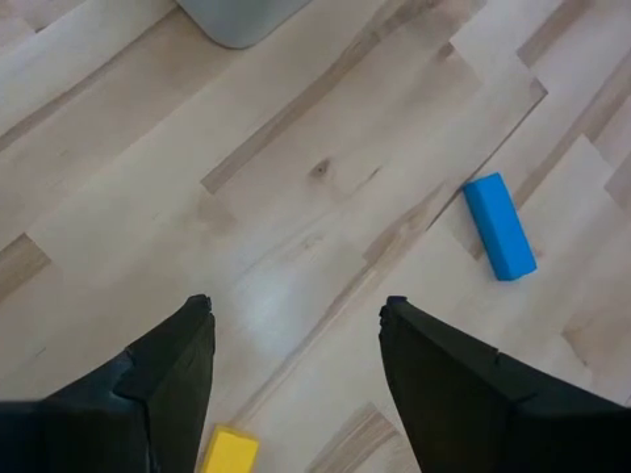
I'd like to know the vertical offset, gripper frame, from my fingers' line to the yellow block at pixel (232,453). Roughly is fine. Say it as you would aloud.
down: fourteen centimetres
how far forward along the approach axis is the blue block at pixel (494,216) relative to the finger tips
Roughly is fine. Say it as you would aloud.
nineteen centimetres
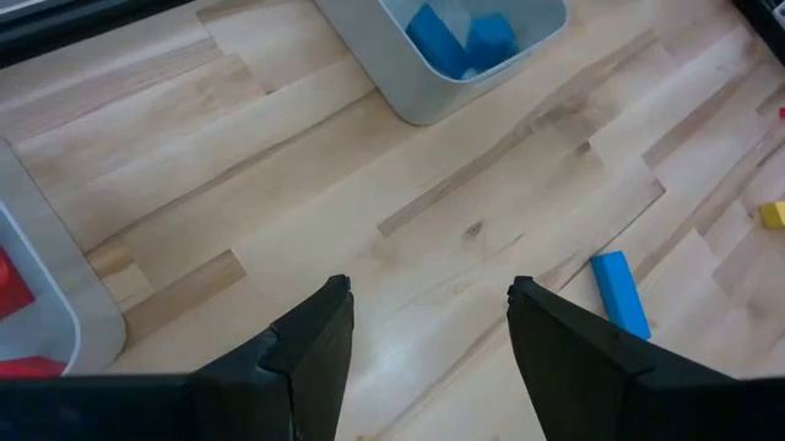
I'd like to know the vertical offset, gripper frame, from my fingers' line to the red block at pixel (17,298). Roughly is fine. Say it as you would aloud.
down: six centimetres
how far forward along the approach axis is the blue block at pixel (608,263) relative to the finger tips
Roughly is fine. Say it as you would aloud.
twenty-one centimetres
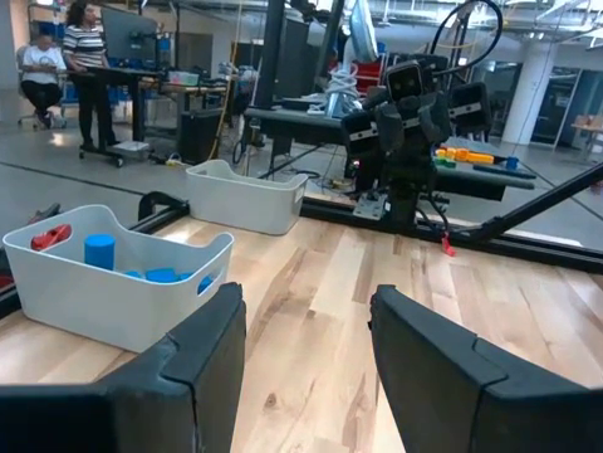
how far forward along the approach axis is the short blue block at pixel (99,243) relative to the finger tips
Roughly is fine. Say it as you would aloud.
thirty-one centimetres
